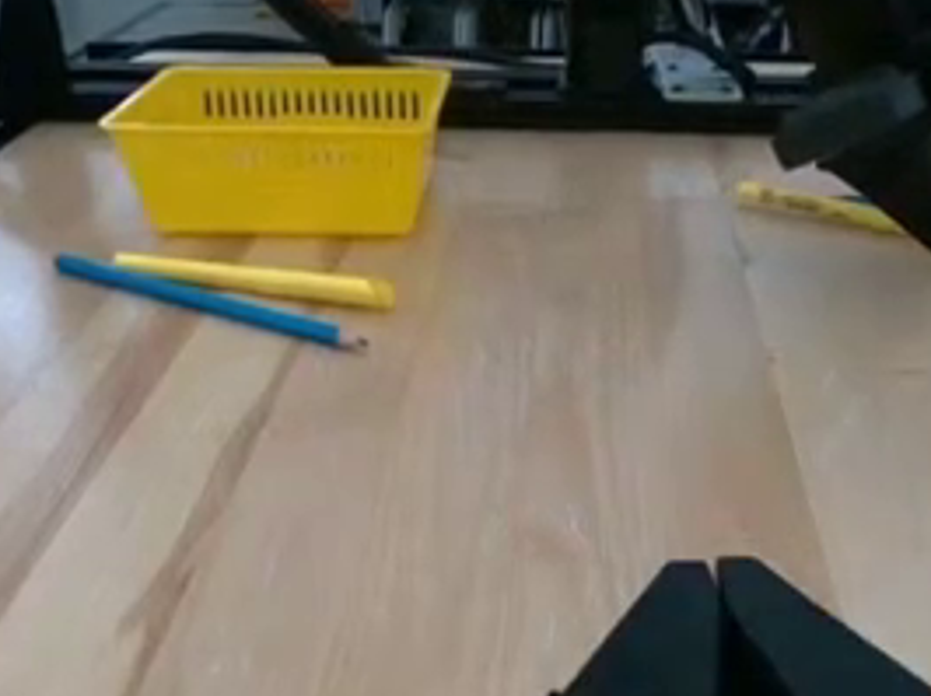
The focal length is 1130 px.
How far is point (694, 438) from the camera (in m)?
0.399
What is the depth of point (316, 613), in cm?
31.4
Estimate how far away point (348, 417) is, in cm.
40.5
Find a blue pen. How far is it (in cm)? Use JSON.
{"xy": [96, 271], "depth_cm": 49.8}
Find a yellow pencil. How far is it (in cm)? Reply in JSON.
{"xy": [348, 288], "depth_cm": 48.0}
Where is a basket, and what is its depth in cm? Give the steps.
Position in the image: (267, 148)
Opposite edges: (120, 150), (432, 150)
Span in the image = 432 - 120 = 312 px
Real span ≈ 14.3 cm
Distance = focal length * real span / span in the image = 1130 * 14.3 / 312 = 51.8 cm
